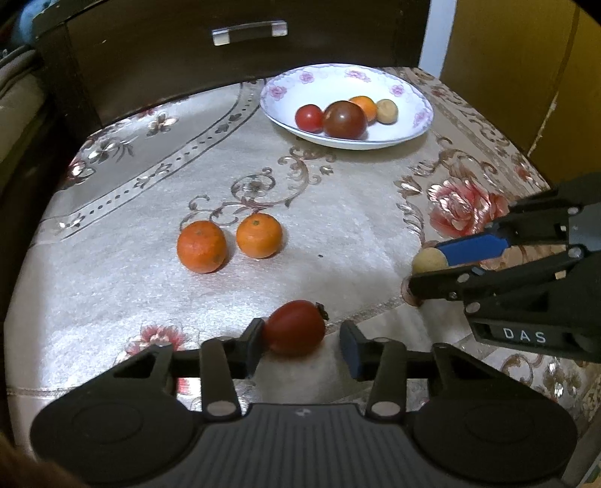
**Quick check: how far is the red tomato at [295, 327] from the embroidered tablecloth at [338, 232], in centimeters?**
Straight line: 8.8 cm.

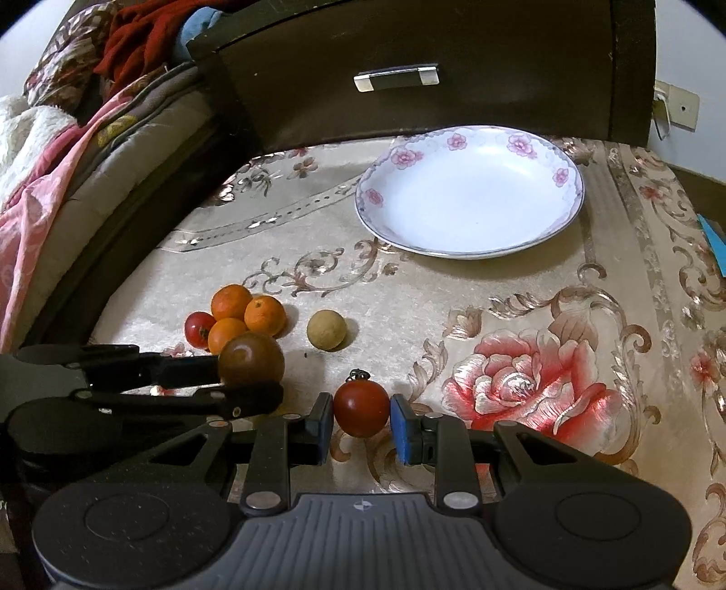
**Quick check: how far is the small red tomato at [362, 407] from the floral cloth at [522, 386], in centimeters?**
Straight line: 9.2 cm.

